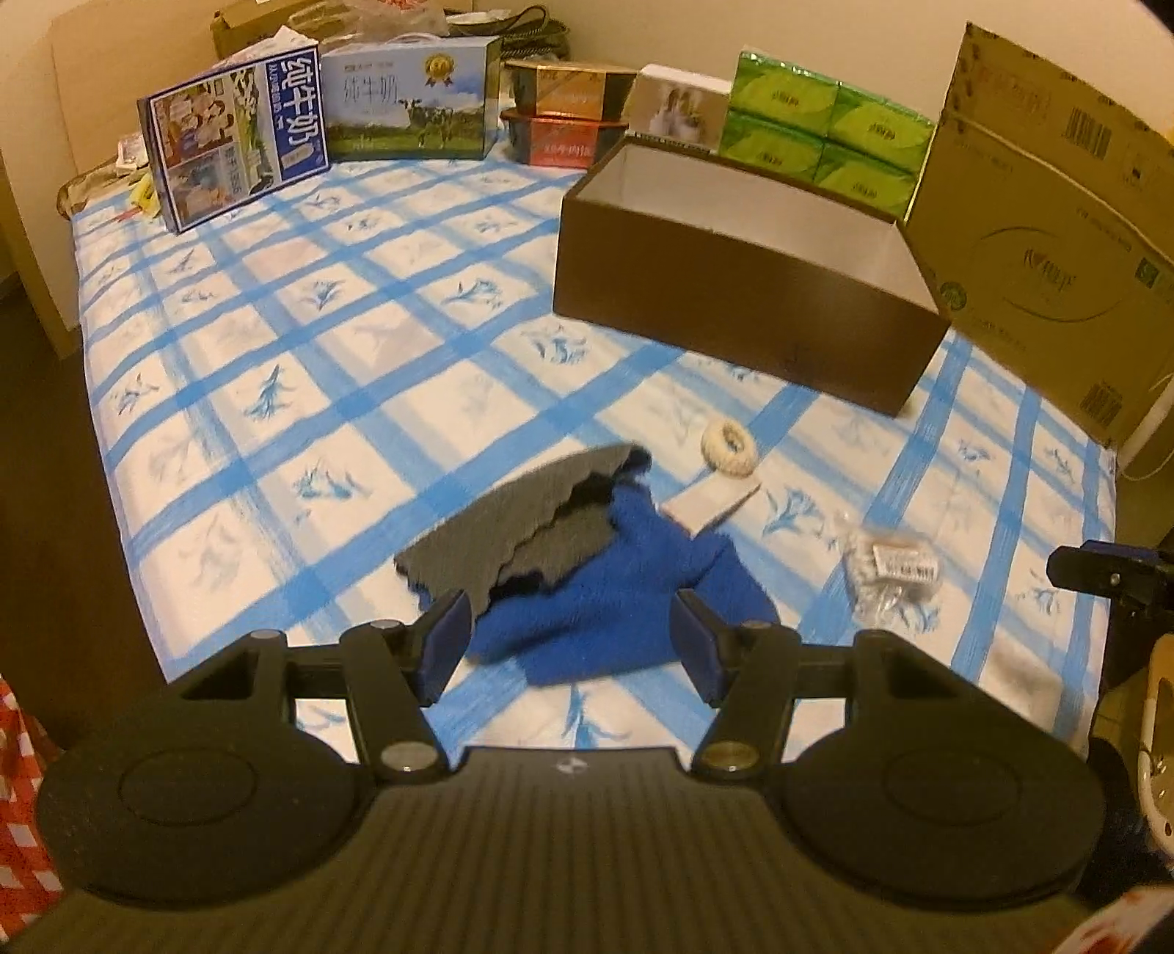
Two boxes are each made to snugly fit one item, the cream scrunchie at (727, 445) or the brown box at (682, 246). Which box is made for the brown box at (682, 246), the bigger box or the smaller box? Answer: the bigger box
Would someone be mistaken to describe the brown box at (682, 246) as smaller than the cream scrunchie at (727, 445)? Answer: yes
